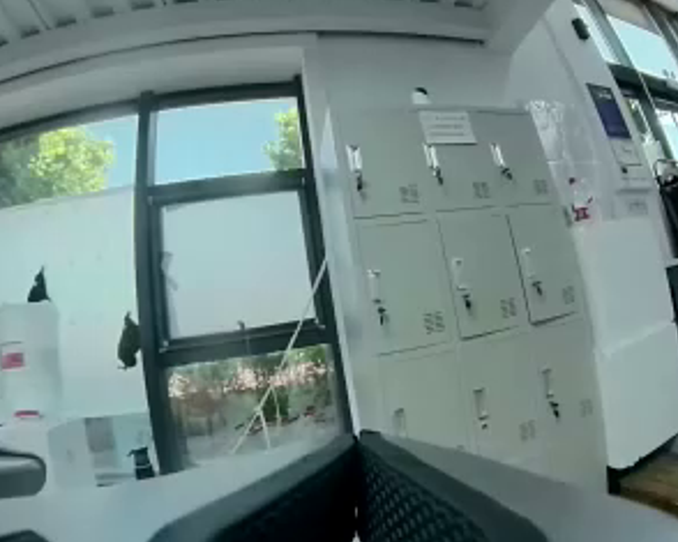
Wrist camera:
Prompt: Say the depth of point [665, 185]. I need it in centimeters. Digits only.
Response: 196.7

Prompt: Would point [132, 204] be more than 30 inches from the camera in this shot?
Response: Yes

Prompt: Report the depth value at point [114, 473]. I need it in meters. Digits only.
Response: 1.528

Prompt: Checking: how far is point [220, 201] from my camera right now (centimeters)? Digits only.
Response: 186.4

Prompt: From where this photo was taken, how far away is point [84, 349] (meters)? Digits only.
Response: 1.616

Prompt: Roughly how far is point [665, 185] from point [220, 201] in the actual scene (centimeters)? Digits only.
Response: 313.0

